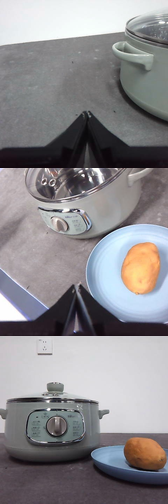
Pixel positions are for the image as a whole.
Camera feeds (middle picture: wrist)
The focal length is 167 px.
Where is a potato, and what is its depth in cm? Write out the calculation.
Location: (140, 267)
Opposite edges: (140, 243), (140, 294)
Apparent size = 294 - 243 = 51 px
Actual size: about 8.8 cm
Depth = focal length * actual size / apparent size = 167 * 8.8 / 51 = 28.8 cm
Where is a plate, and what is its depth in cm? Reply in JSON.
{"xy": [107, 275], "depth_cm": 34.2}
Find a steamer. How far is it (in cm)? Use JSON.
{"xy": [103, 209], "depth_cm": 31.7}
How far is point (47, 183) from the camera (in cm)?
41.5
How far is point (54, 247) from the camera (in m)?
0.431
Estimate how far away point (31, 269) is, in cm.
42.2
